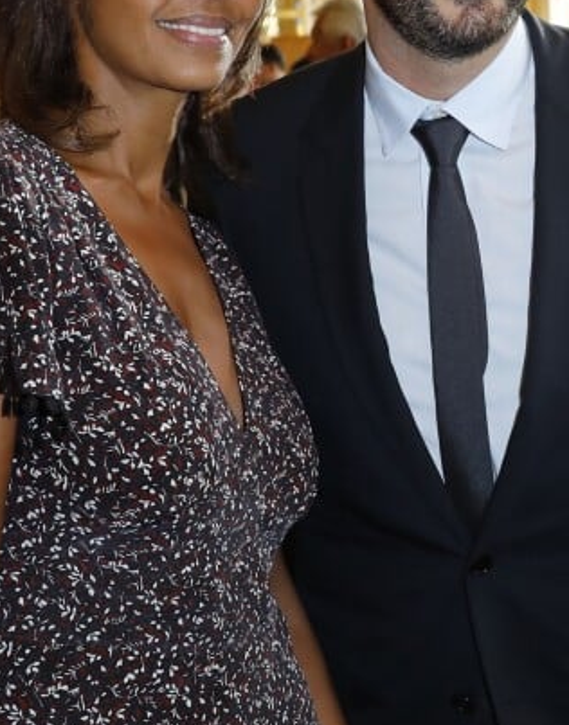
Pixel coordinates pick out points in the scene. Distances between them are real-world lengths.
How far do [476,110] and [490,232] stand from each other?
16 centimetres

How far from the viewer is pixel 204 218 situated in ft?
6.16

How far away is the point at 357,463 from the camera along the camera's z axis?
1.79 m

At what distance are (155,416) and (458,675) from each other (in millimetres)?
648

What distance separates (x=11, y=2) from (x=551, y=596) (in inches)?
36.5

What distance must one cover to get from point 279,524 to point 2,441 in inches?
16.2

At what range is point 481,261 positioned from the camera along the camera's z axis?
179 cm

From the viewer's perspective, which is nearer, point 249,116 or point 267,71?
point 249,116

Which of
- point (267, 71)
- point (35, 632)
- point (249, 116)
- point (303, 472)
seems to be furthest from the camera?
point (267, 71)

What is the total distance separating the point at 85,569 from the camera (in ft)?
4.55

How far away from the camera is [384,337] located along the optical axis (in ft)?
5.83

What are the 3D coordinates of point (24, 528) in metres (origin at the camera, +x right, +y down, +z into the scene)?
(-0.24, 0.15, 1.38)

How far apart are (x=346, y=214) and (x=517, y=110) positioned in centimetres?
26

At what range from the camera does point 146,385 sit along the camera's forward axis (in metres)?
1.40

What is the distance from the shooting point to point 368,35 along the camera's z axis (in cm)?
196

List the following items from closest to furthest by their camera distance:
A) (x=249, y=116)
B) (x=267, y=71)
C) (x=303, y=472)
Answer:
(x=303, y=472) < (x=249, y=116) < (x=267, y=71)

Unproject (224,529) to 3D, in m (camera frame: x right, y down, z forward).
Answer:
(-0.06, 0.16, 1.46)

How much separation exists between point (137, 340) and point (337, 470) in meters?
0.48

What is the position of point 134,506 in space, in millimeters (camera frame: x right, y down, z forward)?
(-138, 132, 1391)

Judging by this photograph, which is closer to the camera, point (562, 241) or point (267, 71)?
point (562, 241)

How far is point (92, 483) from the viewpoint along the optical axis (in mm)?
1378

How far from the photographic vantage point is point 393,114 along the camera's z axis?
188cm
